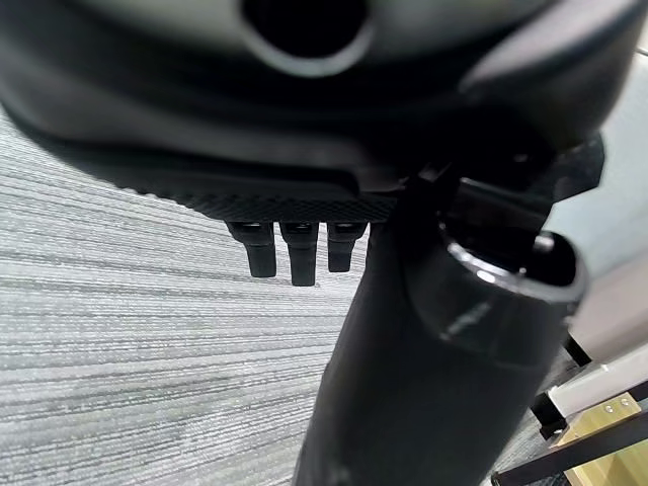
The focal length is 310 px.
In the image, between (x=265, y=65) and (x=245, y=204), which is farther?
(x=245, y=204)

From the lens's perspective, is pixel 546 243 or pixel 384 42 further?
pixel 546 243

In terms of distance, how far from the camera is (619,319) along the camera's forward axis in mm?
909

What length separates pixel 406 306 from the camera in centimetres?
6.3

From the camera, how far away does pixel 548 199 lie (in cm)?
5.9

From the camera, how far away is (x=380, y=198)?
7.3 cm

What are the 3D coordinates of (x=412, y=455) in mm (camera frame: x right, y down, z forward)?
(17, 47, 72)

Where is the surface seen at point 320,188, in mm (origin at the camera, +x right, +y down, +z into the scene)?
(-4, -14, 66)

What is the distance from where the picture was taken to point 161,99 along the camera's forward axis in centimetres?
4.7

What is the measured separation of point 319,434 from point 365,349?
3.6 centimetres

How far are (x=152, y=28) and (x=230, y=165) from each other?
0.91 inches

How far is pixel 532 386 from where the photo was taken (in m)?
0.062

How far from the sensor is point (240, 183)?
64 millimetres

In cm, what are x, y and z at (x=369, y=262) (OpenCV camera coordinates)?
(0.8, 0.2, 7.9)

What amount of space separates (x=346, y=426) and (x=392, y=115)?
0.242 feet

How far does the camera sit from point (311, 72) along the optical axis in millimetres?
45

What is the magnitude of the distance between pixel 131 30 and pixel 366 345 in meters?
0.069

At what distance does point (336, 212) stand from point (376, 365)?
39mm

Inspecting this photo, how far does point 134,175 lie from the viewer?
0.059 meters

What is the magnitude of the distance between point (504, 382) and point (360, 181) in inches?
1.95

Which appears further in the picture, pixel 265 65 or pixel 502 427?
pixel 502 427
